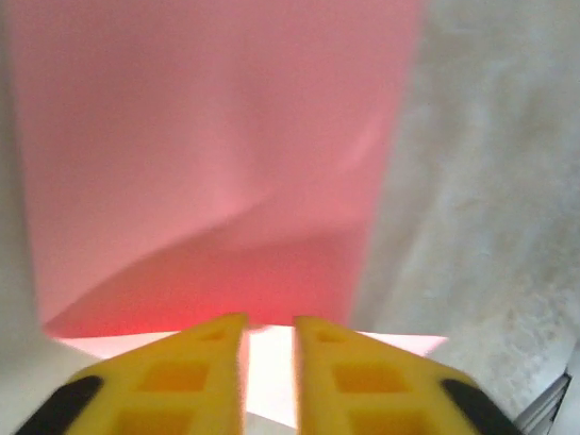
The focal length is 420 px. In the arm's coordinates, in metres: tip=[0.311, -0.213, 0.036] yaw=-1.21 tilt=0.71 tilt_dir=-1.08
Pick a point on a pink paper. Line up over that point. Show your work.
Pink paper: at (209, 72)
Going straight down, the gripper lands at: (207, 283)
Gap right in the picture ≈ 0.004 m
Gap up in the picture ≈ 0.055 m
Picture right, in the arm's axes = (cos(yaw), sin(yaw)) = (cos(-1.21), sin(-1.21)) = (0.353, -0.936)
Picture up, in the arm's axes = (-sin(yaw), cos(yaw)) = (0.936, 0.353)
Move = gap right × picture right + gap up × picture up = 0.004 × (0.353, -0.936) + 0.055 × (0.936, 0.353) = (0.053, 0.016) m
Goal = tip + move = (0.311, -0.213) + (0.053, 0.016) = (0.364, -0.197) m
Length of the move = √(0.053² + 0.016²) = 0.055 m
Lined up before the move (within 0.02 m)? 0.055 ≥ 0.02, so no
